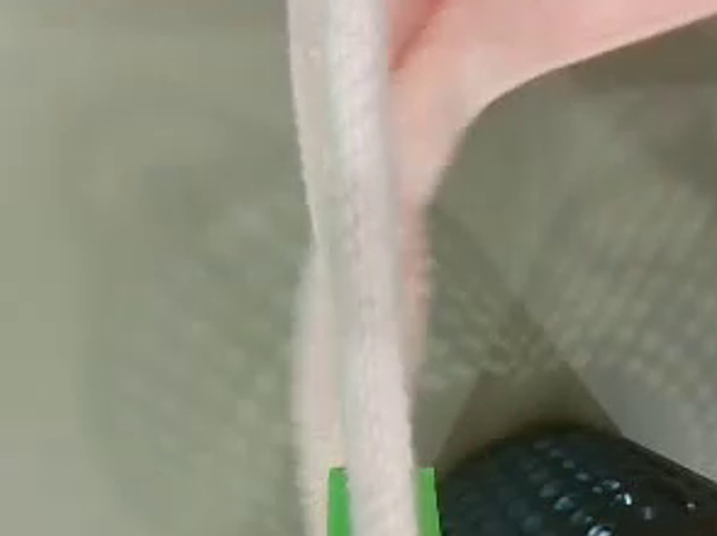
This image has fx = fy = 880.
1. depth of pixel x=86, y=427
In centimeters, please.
~49.7 centimeters.
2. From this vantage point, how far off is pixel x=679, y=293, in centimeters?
~55.7 centimeters.
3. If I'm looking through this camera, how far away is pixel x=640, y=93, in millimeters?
~524 millimeters.
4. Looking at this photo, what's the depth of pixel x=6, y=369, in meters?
~0.481 meters.
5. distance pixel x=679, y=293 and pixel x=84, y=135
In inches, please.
~15.1 inches.
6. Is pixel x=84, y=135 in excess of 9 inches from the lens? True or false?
True.
